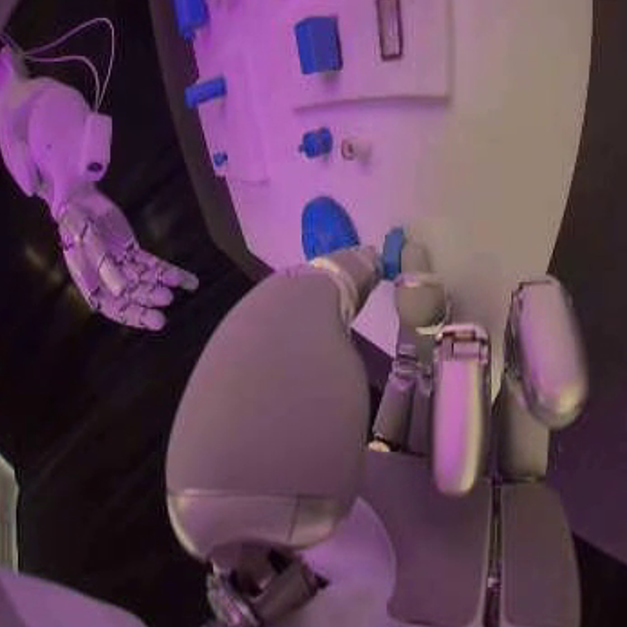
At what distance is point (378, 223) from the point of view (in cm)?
14.5

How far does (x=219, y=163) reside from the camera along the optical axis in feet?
0.857

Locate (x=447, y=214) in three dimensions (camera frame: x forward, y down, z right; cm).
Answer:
(10.3, -4.0, 6.4)

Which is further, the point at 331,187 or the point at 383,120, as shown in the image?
the point at 331,187

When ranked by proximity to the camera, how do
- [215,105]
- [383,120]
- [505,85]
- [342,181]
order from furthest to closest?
[215,105]
[342,181]
[383,120]
[505,85]

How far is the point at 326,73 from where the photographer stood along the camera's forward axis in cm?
11.1

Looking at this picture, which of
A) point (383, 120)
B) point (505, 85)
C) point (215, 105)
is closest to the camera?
point (505, 85)

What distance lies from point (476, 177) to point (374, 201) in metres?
0.065

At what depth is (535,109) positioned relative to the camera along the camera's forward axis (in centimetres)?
5.0

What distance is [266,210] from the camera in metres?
0.273

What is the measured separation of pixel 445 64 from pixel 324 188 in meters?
0.114

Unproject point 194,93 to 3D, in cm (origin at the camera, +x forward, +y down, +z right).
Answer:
(17.8, -15.6, -11.6)

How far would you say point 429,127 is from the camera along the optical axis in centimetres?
8.8

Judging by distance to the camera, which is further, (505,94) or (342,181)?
(342,181)

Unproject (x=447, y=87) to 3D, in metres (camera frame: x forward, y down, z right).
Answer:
(0.070, -0.073, 0.049)

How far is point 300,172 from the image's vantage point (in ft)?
0.608

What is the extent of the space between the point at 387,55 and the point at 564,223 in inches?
3.72

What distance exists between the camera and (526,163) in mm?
62

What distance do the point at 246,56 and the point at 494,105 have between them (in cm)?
19.4

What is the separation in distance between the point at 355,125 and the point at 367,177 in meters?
0.026

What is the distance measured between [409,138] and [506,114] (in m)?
0.048

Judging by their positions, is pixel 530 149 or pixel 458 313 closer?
pixel 530 149

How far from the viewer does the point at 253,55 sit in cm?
15.3
